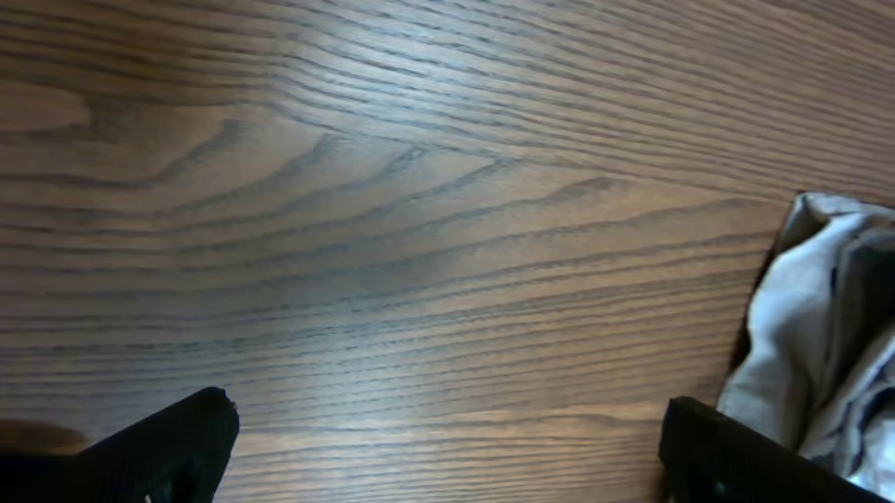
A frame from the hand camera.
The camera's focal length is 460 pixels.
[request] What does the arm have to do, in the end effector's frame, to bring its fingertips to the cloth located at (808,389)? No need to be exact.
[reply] 9 inches right, 5 inches down and 6 inches forward.
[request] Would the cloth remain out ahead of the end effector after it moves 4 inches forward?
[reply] Yes.
